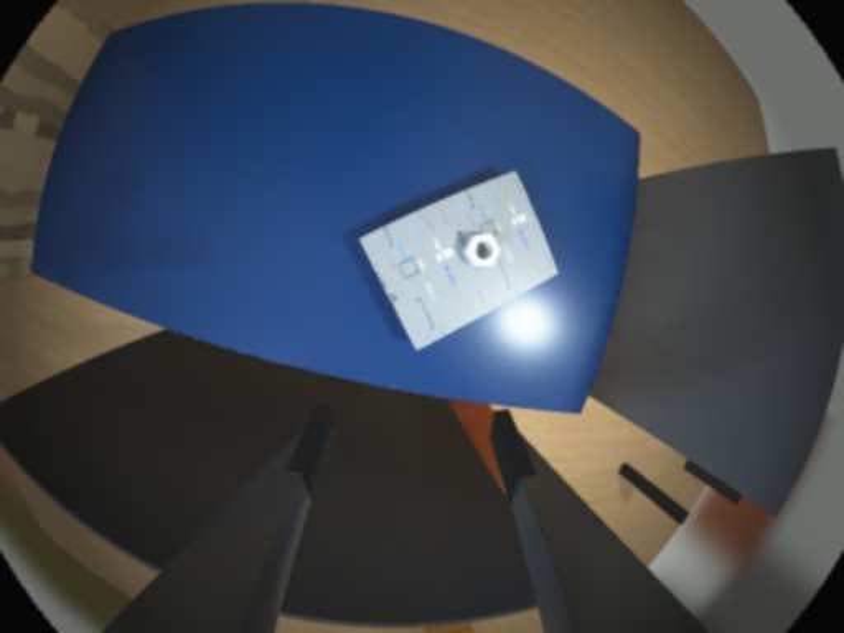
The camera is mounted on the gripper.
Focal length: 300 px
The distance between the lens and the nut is 14.9 in.
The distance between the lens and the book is 15.0 in.
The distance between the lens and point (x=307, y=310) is 15.5 in.
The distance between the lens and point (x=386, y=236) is 14.3 in.
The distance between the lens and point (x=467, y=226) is 14.9 in.
